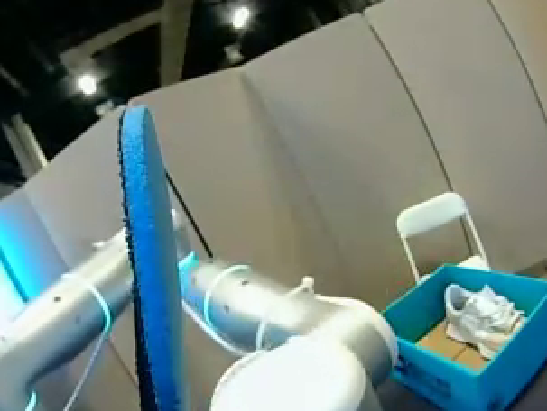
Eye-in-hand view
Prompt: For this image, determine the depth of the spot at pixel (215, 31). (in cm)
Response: 537.9

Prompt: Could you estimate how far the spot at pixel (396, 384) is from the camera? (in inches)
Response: 31.1

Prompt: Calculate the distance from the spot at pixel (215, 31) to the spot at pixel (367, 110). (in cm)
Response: 414.7

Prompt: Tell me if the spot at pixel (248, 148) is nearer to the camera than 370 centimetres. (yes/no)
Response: yes

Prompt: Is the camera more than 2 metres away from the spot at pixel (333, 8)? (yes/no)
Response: yes

